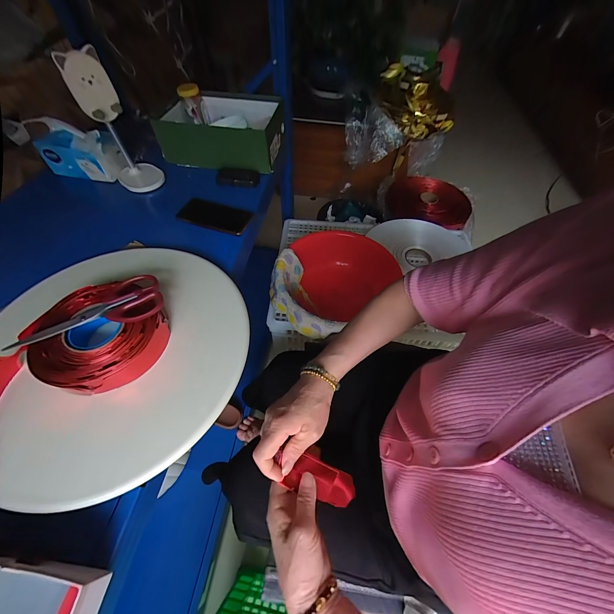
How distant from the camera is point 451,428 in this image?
0.224 meters

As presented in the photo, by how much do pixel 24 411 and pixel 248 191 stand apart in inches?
24.13

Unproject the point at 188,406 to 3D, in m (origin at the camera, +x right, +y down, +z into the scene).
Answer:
(-0.172, 0.145, 0.387)

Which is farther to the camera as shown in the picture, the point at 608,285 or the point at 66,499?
the point at 66,499

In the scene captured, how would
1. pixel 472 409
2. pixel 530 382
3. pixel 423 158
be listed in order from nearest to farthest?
pixel 530 382
pixel 472 409
pixel 423 158

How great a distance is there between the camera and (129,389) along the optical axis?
14.88 inches

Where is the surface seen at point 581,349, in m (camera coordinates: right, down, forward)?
(0.179, 0.028, 0.174)

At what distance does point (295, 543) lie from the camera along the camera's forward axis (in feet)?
0.854

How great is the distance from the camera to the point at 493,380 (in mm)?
213

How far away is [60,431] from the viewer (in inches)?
13.34

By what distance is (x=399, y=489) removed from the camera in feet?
1.002

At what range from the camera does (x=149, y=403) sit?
1.229 feet

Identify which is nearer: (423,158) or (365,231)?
(365,231)

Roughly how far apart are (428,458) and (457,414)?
0.170ft

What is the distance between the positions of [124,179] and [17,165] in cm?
50.5

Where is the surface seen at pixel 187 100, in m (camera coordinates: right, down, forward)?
(-0.348, -0.603, 0.779)

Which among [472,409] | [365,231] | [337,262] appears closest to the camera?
[472,409]

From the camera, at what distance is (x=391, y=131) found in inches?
46.19

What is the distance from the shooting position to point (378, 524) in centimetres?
37.6

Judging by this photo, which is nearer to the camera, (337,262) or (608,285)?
(608,285)

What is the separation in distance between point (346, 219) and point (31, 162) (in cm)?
111.7

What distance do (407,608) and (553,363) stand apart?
1.494 feet
